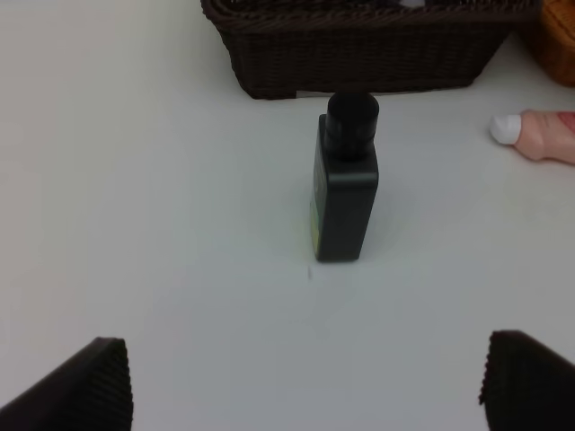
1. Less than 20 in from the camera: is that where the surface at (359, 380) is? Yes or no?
Yes
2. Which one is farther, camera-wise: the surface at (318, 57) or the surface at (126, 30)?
surface at (126, 30)
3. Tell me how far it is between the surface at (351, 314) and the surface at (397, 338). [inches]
1.4
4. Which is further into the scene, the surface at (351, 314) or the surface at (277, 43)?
surface at (277, 43)
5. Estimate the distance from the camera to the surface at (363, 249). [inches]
17.1
